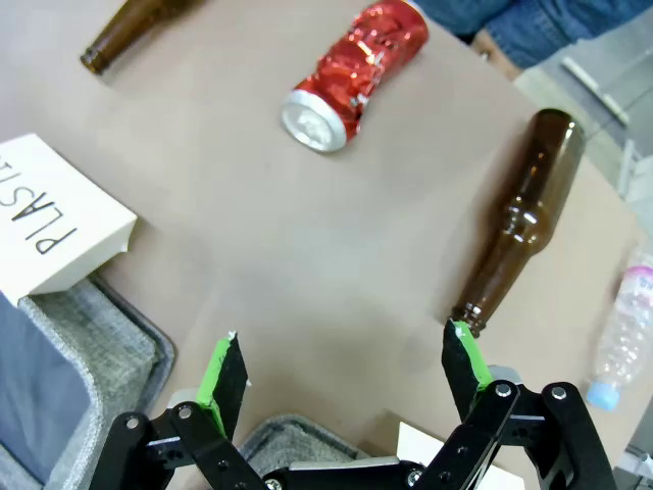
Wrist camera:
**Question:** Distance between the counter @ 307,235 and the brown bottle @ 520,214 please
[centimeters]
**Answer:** 14.7 cm

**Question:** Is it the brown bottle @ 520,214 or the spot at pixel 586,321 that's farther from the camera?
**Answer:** the spot at pixel 586,321

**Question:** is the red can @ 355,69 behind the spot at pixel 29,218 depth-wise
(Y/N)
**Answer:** Y

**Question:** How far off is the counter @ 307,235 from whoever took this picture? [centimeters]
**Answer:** 25.7 cm

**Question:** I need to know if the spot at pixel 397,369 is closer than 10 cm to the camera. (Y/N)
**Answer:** N

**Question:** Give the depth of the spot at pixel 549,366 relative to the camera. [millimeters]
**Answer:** 268 mm

